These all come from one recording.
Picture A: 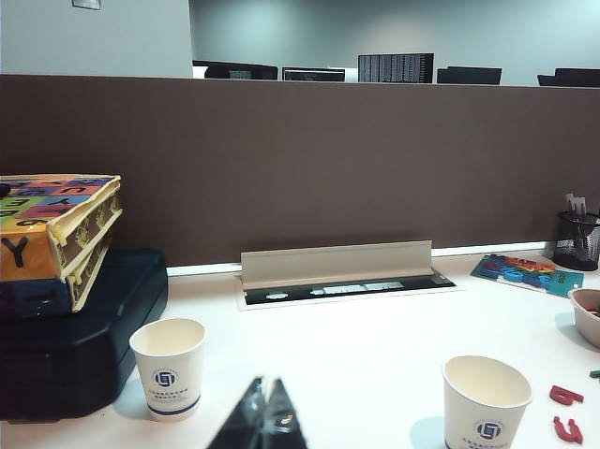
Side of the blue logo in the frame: right.
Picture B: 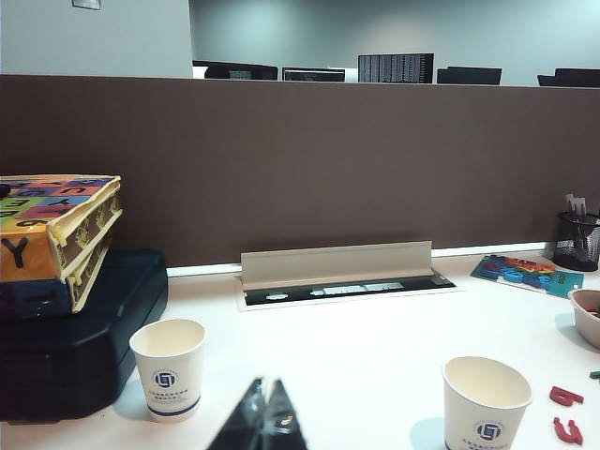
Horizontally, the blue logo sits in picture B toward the right.
